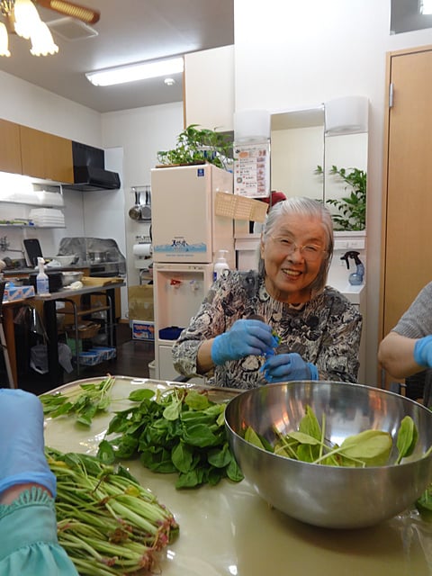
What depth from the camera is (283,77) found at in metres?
2.96

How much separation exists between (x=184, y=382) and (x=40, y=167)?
4.56m

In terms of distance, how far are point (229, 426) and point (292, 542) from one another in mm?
190

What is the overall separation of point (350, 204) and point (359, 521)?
100 inches

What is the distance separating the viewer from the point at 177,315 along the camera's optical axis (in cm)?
292

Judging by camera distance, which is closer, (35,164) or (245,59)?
(245,59)

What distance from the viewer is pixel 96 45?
409 cm

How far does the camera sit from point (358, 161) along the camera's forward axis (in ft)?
9.22

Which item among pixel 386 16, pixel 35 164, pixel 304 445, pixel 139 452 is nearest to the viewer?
pixel 304 445

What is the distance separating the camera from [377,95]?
2.74m

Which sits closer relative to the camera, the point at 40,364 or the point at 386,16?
the point at 386,16

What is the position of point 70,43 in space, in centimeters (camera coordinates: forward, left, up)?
(397, 139, 235)

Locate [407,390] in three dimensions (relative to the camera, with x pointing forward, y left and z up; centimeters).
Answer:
(155, -72, -38)

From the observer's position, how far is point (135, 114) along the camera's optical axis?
602 centimetres

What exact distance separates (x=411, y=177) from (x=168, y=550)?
264 centimetres

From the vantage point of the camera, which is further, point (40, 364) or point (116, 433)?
point (40, 364)

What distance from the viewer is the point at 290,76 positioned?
2.94 m

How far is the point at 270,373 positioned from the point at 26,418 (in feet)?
2.27

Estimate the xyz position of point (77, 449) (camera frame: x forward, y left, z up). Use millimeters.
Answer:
(899, 300, -351)

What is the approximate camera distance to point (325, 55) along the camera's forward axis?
283cm

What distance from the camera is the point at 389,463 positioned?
0.69 meters

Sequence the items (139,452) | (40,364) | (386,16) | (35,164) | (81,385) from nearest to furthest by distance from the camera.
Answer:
(139,452)
(81,385)
(386,16)
(40,364)
(35,164)

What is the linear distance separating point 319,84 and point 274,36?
0.48 meters
